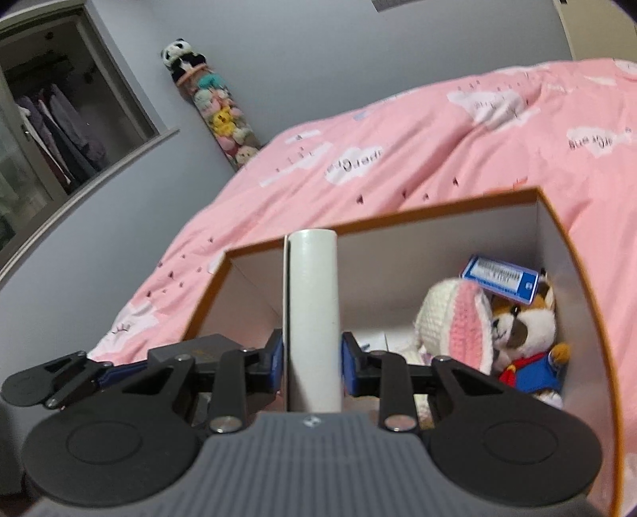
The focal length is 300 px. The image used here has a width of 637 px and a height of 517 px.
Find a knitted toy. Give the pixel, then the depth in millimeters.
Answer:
[453, 317], 162 millimeters

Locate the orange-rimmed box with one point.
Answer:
(573, 254)

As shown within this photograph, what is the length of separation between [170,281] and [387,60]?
1.79m

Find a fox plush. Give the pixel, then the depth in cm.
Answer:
[529, 337], 15.7 cm

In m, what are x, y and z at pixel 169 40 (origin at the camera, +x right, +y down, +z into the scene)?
(-1.106, -1.729, 1.573)

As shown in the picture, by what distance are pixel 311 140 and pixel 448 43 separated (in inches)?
50.85

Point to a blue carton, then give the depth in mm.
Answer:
(500,278), 196 mm

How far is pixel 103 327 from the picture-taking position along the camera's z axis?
1154 mm

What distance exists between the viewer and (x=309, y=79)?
170.4cm

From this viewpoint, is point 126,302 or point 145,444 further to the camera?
point 126,302

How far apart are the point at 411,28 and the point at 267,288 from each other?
1.88m

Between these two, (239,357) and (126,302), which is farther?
(126,302)

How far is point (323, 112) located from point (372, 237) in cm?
191.5

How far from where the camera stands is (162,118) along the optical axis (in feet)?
5.32

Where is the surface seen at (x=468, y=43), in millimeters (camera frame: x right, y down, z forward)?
(938, -1367, 1244)

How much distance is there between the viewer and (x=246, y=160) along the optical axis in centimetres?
204.6

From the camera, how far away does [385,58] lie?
149.2 cm

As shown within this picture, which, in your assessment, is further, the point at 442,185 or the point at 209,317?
the point at 442,185

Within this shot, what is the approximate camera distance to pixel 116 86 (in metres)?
1.45

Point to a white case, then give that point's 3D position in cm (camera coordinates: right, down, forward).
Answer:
(313,302), at (-0.1, 1.6, 13.7)

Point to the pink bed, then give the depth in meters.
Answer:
[358,166], 0.521 meters

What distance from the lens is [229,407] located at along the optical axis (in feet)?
0.21

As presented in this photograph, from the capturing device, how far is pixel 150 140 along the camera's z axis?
5.059 feet
